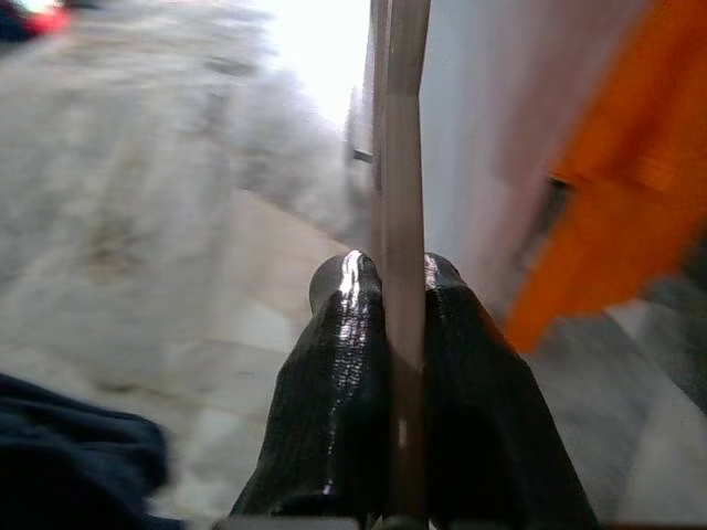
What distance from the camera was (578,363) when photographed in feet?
2.698

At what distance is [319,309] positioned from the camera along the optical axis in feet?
0.231

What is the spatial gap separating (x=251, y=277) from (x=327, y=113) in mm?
570

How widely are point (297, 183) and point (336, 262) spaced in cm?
101.0

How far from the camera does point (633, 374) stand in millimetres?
814

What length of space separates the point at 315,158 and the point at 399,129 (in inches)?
42.46

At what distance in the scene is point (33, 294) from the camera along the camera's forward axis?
34.78 inches

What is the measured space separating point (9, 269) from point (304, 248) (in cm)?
60.6

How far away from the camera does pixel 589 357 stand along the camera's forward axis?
82.8 cm

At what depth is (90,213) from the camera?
3.297 ft

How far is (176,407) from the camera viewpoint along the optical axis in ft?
2.547

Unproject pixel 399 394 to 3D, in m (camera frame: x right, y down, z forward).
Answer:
(0.006, 0.019, 0.063)

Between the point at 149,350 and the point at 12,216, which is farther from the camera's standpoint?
the point at 12,216

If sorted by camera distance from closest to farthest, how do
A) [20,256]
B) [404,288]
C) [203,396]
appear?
[404,288] → [203,396] → [20,256]

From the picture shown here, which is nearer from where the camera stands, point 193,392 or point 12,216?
point 193,392

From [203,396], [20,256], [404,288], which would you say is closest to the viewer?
[404,288]

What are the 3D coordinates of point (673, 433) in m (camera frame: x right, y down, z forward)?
(0.558, 0.302, 0.776)

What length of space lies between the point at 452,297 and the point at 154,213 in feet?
3.448

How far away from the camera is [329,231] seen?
975mm

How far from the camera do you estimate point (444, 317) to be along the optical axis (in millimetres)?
66

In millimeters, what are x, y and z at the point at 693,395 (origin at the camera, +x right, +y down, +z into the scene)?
(612, 244, 801)

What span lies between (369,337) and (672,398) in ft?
3.150
